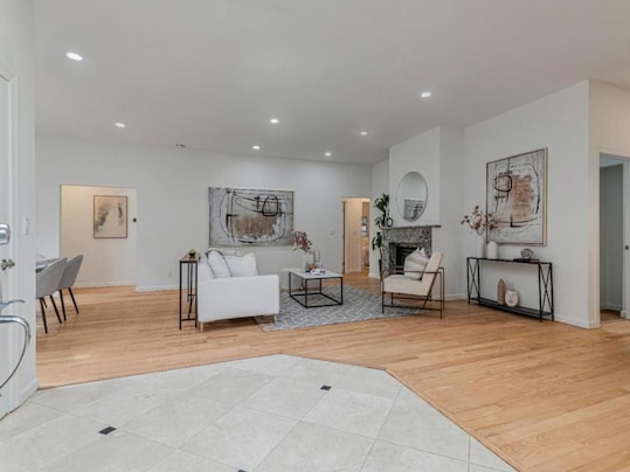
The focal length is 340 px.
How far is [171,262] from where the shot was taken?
22.0 ft

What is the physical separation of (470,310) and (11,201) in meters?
4.79

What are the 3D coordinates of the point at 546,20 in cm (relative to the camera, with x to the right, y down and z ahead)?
(183, -170, 258)

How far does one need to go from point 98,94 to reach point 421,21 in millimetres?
3725

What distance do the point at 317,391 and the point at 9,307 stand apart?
188 cm

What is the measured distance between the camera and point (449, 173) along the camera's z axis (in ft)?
17.3

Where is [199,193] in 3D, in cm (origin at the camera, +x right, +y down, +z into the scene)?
(-224, -83, 682)

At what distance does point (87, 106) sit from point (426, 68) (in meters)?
4.26

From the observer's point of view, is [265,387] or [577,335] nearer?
[265,387]

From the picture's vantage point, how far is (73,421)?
2002 millimetres

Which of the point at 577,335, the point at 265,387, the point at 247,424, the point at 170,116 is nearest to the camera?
the point at 247,424

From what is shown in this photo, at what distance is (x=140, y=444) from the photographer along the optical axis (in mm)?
1757

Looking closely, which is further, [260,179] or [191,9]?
[260,179]

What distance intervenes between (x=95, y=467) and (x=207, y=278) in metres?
2.19

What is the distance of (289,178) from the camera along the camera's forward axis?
7.30m

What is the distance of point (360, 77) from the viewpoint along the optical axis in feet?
11.8

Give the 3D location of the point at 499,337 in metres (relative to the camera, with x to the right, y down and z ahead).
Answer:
(1.88, 1.03, 3.36)

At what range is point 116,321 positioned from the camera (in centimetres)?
425

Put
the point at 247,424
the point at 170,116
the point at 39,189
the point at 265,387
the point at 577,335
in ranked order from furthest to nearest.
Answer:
the point at 39,189, the point at 170,116, the point at 577,335, the point at 265,387, the point at 247,424

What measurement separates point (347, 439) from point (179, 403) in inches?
42.9

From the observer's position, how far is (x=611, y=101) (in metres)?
3.69

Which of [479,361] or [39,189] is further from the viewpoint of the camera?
[39,189]

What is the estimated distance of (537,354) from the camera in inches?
112
